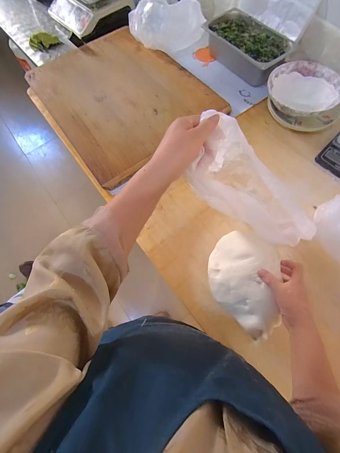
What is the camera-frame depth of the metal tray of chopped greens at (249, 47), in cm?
74.9
